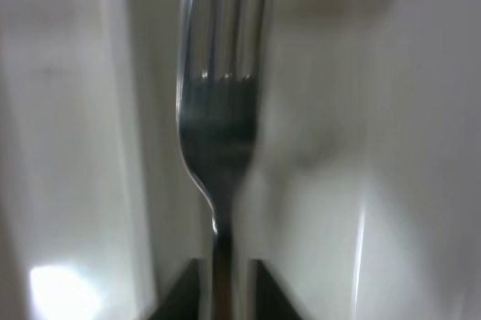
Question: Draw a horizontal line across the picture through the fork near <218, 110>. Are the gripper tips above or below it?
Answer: below

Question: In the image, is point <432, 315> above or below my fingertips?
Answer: below

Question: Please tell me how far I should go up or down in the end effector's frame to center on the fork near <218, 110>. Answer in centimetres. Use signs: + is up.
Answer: 4.2

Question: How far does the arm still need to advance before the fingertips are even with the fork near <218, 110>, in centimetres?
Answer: 4.0

